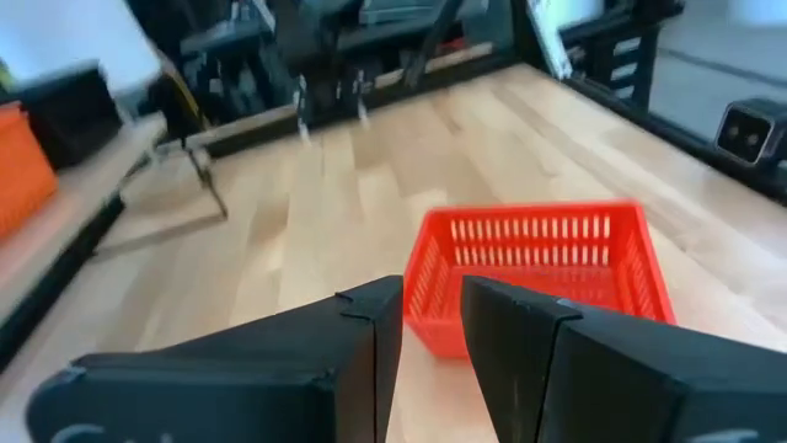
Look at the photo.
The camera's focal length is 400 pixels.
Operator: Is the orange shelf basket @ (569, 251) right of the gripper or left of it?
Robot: From what I can see, right.
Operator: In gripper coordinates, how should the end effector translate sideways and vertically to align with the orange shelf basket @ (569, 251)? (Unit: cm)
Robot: Move 12.4 cm to the right and 6.9 cm down.
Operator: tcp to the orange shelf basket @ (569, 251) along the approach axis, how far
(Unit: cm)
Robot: About 18.8 cm, forward only.
